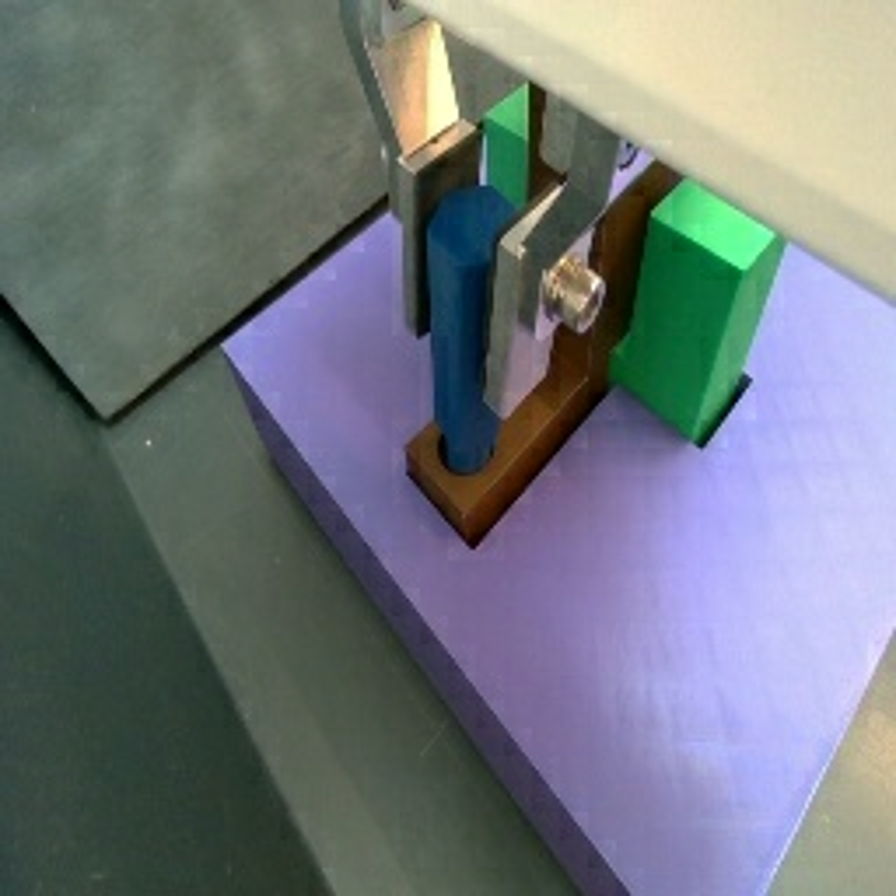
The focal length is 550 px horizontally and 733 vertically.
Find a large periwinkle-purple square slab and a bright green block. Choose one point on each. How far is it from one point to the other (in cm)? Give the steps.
Large periwinkle-purple square slab: pixel (663, 649), depth ≈ 15.4 cm
Bright green block: pixel (708, 267), depth ≈ 15.2 cm
Difference in the image plane ≈ 8.1 cm
Depth difference = 15.4 - 15.2 = 0.2 cm
Straight-line distance = √(difference in the image plane² + depth difference²) = √(8.1² + 0.2²) = 8.1 cm
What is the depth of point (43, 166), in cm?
27.9
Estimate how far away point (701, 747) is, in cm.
14.1
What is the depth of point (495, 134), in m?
0.195
